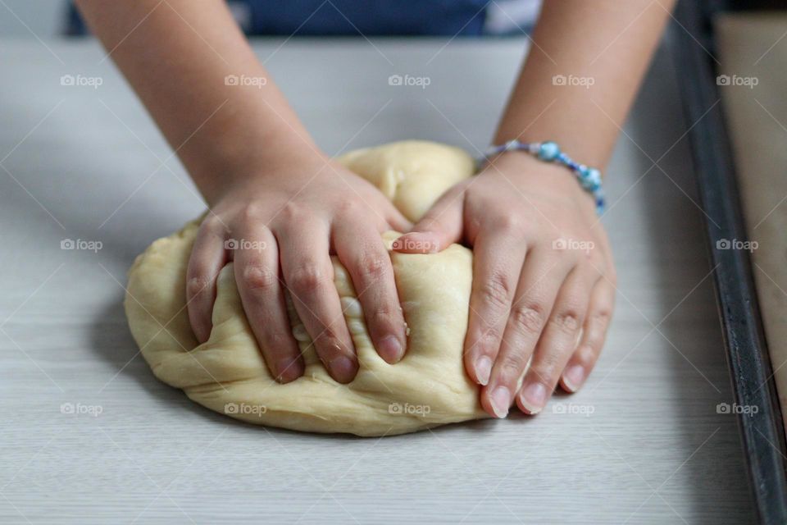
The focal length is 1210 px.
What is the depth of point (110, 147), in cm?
81.9
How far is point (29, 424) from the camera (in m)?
0.622
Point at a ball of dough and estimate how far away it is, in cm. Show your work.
Position in the image: (316, 392)
Endpoints: (149, 362), (469, 291)
Size in the image = √((469 - 149)² + (362 - 291)²) = 328 px
Real size ≈ 16.7 cm
Depth = focal length × real size / size in the image = 1210 × 16.7 / 328 = 61.6 cm
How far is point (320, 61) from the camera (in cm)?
91.2
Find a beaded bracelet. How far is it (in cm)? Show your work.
Position in the image: (555, 157)
Endpoints: (491, 147), (602, 191)
Size in the image = √((602 - 491)² + (191 - 147)²) = 119 px
Real size ≈ 6.9 cm
Depth = focal length × real size / size in the image = 1210 × 6.9 / 119 = 70.2 cm
